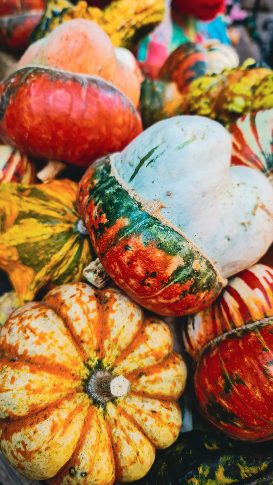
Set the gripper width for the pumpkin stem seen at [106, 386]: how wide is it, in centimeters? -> Around 2.0 cm, I'd say.
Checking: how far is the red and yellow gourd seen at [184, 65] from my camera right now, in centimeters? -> Close to 42.2 cm.
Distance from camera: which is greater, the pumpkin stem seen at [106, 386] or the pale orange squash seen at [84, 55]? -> The pale orange squash, I'd say.
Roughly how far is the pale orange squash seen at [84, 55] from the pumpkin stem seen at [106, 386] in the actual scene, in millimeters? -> Best guess: 254 mm.
